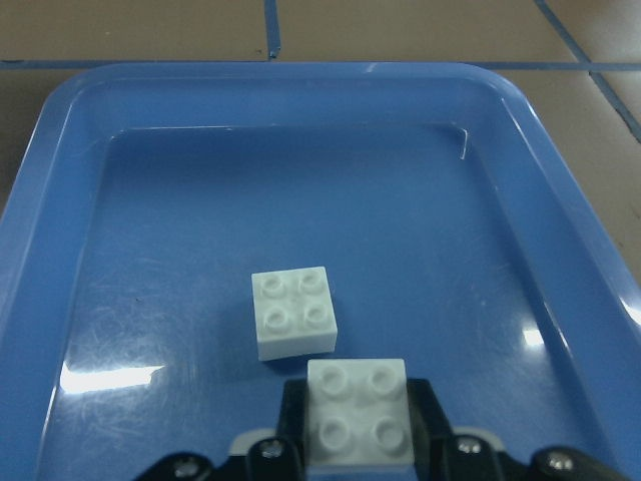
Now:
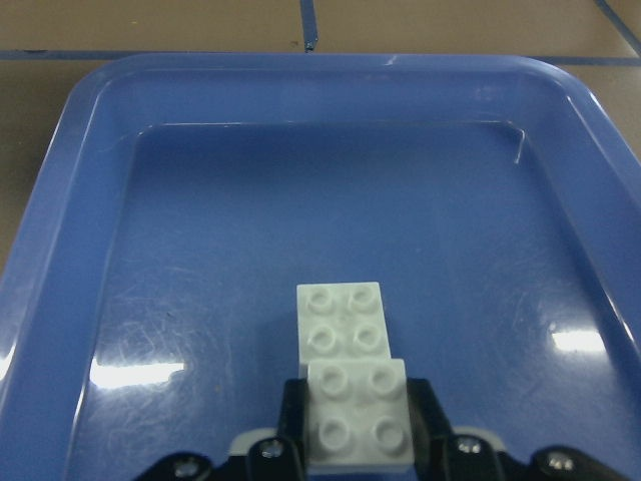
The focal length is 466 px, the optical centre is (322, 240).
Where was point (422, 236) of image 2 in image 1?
[370, 228]
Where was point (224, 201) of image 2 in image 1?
[190, 199]
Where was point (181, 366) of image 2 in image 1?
[150, 347]
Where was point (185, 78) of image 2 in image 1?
[153, 86]
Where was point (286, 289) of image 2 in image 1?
[245, 276]
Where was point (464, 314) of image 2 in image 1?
[404, 295]
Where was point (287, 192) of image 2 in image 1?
[248, 190]
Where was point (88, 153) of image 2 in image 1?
[62, 156]
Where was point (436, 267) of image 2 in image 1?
[381, 254]
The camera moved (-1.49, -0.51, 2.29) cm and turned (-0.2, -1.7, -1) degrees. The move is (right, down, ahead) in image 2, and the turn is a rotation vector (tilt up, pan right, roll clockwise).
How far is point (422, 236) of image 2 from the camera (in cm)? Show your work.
Match in image 1: (370, 228)
Lens distortion: small
Corrected for the turn = (370, 228) rotated by (0.2, 1.7, 1) degrees = (384, 227)
Disparity in x = 384 - 422 = -38 px
Pixels from centre = 384 - 322 = 62 px
Depth = (focal length × move right - pixels from centre × move ahead) / disparity = (466 × (-1.49) - 62 × 2.29) / (-38) = (-694.34 - 141.98) / (-38) = -836.32 / (-38) = 22.0 cm
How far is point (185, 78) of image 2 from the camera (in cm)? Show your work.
Match in image 1: (153, 86)
Lens distortion: small
Corrected for the turn = (153, 86) rotated by (0.2, 1.7, 1) degrees = (171, 83)
Disparity in x = 171 - 185 = -14 px
Pixels from centre = 171 - 322 = -151 px
Depth = (focal length × move right - pixels from centre × move ahead) / disparity = (466 × (-1.49) - (-151) × 2.29) / (-14) = (-694.34 - (-345.79)) / (-14) = -348.55 / (-14) = 24.9 cm
